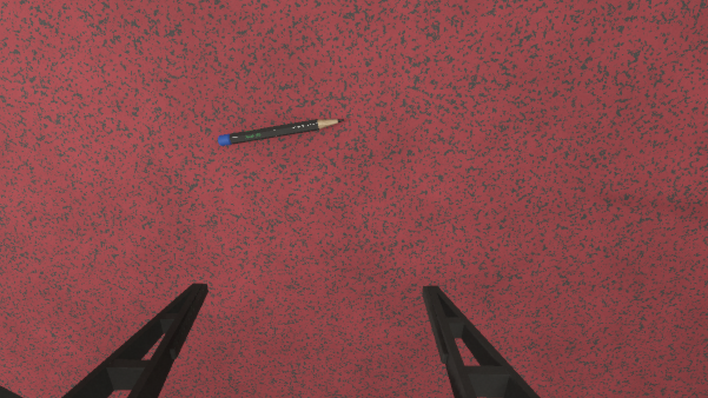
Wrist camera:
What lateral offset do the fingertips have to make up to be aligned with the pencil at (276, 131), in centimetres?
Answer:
left by 3 centimetres
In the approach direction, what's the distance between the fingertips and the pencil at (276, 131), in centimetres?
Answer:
12 centimetres
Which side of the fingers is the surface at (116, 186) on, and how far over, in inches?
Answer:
left by 6 inches
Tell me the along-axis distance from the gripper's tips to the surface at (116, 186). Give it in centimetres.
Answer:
13 centimetres
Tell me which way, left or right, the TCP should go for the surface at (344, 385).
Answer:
right
